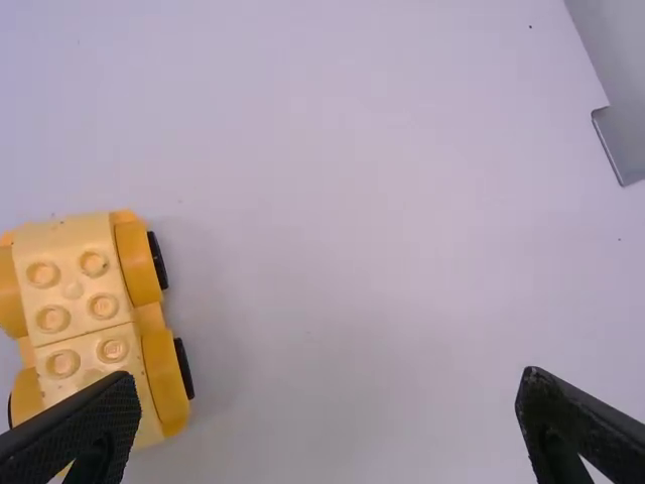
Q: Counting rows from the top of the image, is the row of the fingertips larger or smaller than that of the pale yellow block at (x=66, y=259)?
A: The row number is larger for the fingertips.
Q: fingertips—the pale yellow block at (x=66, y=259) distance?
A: Right now, the pale yellow block at (x=66, y=259) is 4.3 in from the gripper tips.
